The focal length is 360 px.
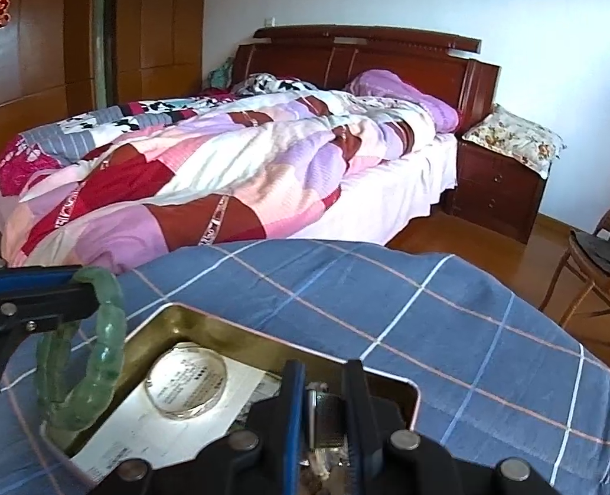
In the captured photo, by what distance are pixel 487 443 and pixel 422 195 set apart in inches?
55.42

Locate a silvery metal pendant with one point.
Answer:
[330, 420]

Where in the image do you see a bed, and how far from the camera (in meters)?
(224, 172), 0.810 meters

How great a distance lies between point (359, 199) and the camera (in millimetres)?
1046

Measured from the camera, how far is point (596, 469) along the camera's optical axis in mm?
161

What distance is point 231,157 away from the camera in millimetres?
834

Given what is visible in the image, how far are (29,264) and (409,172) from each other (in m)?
1.280

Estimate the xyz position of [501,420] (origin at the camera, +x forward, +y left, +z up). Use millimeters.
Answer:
(218, -146, -126)

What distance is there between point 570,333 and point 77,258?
1.538m

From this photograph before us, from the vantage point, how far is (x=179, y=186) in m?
0.790

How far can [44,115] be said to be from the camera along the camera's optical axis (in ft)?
7.076

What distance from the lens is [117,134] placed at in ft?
3.736

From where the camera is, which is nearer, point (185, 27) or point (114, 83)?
point (114, 83)

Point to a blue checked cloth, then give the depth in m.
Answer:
(448, 314), 0.322 m

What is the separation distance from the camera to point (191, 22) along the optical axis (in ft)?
9.478

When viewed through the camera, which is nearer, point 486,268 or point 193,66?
point 486,268

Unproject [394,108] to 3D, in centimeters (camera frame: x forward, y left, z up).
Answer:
(160.5, -41.7, 66.8)

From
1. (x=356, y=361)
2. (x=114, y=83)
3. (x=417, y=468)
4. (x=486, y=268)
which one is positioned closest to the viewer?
(x=417, y=468)

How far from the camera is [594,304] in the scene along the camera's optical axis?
109.0cm

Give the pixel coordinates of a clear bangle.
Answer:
[188,384]

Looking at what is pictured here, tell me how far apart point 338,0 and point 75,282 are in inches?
109.33
